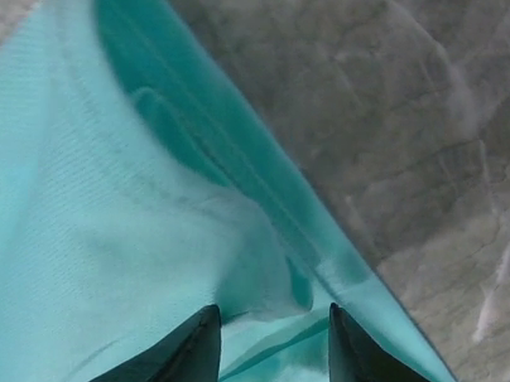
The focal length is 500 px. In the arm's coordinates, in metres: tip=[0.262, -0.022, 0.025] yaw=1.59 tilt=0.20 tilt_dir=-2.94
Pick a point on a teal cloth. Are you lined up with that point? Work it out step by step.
Teal cloth: pixel (96, 193)
Where the gripper would land: (274, 303)
Offset right in the image ≈ -0.046 m
Offset up in the image ≈ 0.039 m
Image right, in the arm's axes = (cos(yaw), sin(yaw)) = (cos(1.59), sin(1.59)) = (-0.019, 1.000)
Image up, in the arm's axes = (-sin(yaw), cos(yaw)) = (-1.000, -0.019)
Move = offset right × image right + offset up × image up = -0.046 × (-0.019, 1.000) + 0.039 × (-1.000, -0.019) = (-0.038, -0.047) m
Target = tip + move = (0.262, -0.022) + (-0.038, -0.047) = (0.224, -0.069) m
Distance to move = √((-0.038)² + (-0.047)²) = 0.060 m
Lined up (within 0.02 m)? 0.060 ≥ 0.02, so no
